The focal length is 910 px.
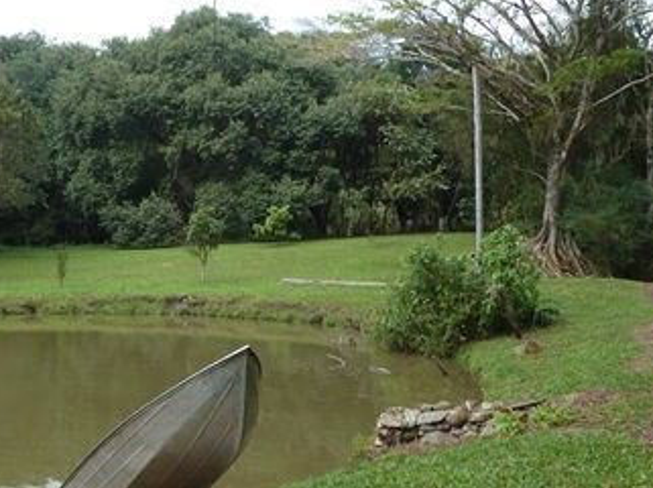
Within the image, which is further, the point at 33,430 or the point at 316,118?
the point at 316,118

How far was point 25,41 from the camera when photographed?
43.0m

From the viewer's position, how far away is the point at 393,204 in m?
35.3

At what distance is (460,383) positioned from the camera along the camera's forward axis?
12572mm

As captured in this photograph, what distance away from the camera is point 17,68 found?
39.9 metres

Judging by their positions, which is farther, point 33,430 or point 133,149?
point 133,149

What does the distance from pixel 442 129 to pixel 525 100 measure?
7454 mm

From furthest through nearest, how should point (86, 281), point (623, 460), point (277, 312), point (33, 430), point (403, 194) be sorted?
point (403, 194) → point (86, 281) → point (277, 312) → point (33, 430) → point (623, 460)

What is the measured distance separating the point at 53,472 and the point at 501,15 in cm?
1571

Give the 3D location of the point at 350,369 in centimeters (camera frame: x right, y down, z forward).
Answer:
(37, 193, 1407)

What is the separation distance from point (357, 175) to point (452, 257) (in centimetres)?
2020

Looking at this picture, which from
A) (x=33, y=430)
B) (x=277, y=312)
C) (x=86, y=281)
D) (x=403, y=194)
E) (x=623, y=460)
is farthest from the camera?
(x=403, y=194)

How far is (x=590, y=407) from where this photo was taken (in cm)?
860

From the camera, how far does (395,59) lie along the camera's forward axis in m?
23.2

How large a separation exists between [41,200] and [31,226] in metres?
1.57

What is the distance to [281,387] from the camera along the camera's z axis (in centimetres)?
1284

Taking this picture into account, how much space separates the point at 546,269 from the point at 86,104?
65.4 ft

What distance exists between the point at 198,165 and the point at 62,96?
6.25m

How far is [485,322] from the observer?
1402 centimetres

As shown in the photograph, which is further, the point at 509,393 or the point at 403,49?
the point at 403,49

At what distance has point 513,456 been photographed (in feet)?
22.2

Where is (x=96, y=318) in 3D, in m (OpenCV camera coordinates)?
(-5.16, 1.67, 19.98)

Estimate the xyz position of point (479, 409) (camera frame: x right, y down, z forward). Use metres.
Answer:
(1.44, 1.58, 8.75)
